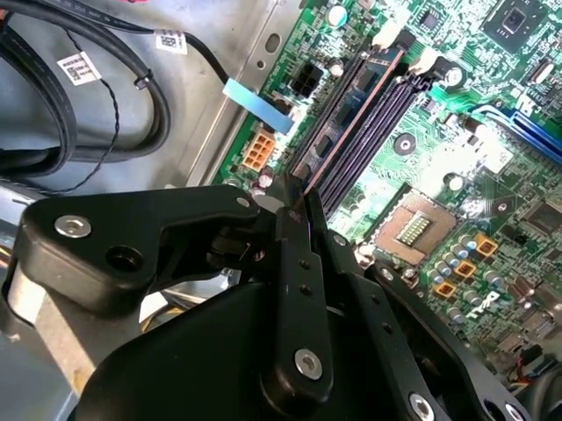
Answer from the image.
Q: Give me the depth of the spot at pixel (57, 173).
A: 19.5 cm
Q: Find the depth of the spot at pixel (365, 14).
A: 15.8 cm
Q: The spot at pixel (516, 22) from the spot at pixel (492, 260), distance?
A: 13.8 cm
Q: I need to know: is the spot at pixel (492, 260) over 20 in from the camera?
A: Nope
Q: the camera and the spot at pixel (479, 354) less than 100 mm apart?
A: Nope
